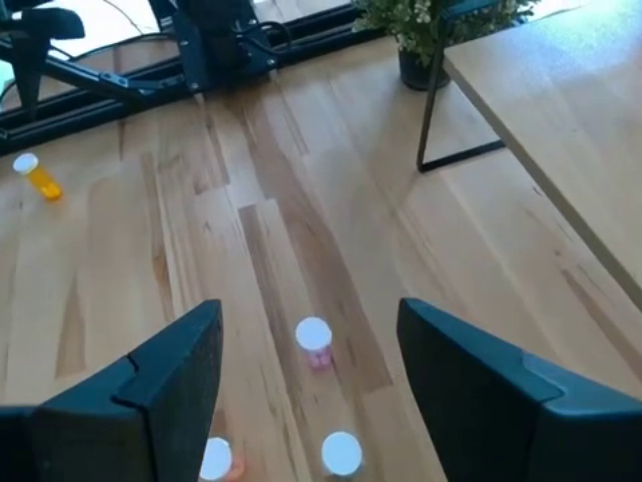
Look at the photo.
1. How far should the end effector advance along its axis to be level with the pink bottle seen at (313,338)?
19.0 cm
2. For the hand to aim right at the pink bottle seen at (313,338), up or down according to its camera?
down
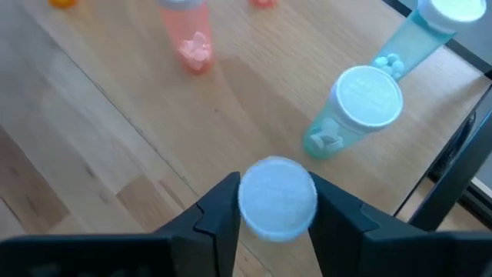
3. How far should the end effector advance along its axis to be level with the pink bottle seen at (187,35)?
5.3 cm
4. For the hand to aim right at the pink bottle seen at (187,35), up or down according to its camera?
up
